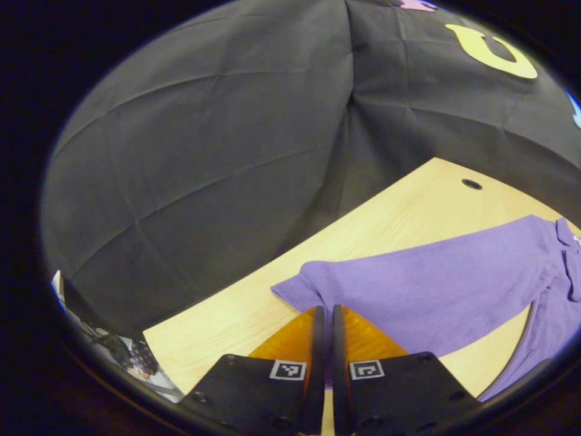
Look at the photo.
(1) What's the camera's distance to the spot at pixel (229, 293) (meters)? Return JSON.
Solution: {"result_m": 0.183}
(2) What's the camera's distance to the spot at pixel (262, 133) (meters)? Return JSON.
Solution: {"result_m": 0.530}
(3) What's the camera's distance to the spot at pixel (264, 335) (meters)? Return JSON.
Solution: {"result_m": 0.139}
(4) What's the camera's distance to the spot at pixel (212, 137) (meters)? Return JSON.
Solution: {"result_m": 0.449}
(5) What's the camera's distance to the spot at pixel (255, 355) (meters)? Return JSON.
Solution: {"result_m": 0.073}
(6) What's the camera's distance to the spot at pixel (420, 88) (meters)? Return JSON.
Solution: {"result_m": 0.419}
